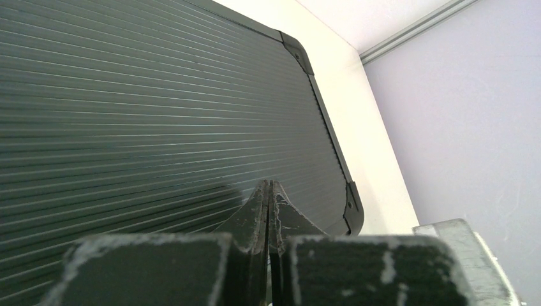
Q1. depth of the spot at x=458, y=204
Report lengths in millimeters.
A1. approximately 717 millimeters

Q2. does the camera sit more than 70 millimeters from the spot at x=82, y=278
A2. no

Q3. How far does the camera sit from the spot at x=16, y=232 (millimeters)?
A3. approximately 87 millimeters

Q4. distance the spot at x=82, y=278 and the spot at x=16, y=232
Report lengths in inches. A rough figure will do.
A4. approximately 3 inches

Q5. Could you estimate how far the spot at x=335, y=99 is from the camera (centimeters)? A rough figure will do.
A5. approximately 56 centimeters

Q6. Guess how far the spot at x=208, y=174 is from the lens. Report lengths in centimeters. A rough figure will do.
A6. approximately 16 centimeters

